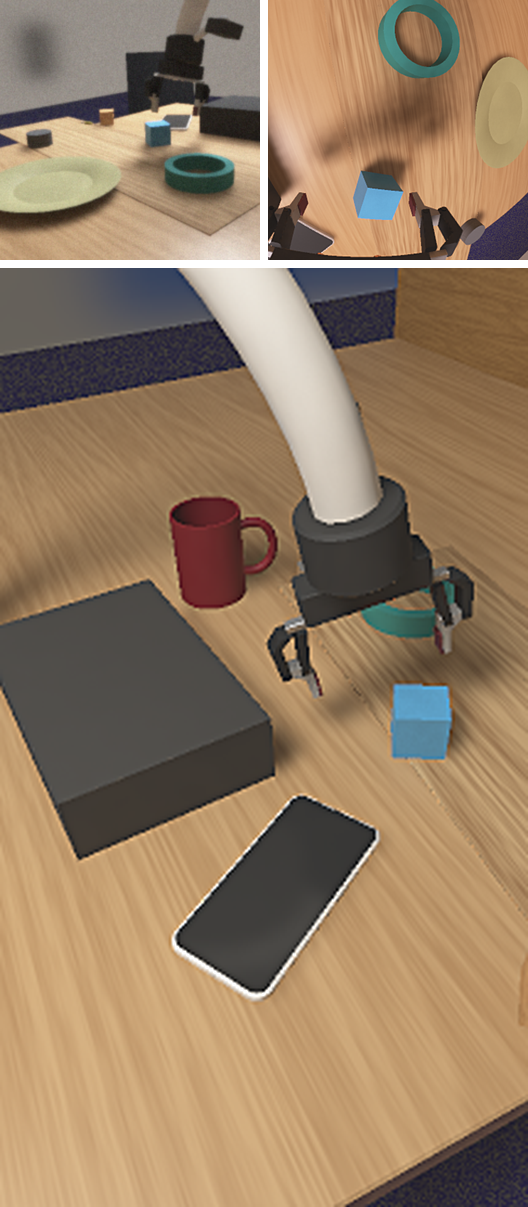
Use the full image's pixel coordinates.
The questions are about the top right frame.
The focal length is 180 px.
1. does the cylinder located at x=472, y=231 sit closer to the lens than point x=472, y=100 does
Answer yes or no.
No.
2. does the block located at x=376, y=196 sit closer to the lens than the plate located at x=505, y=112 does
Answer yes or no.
Yes.
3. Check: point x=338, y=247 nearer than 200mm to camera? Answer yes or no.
No.
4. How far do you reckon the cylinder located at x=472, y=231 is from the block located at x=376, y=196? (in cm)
24.0
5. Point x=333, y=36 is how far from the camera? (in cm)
17.0
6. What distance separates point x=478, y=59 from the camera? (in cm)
24.5
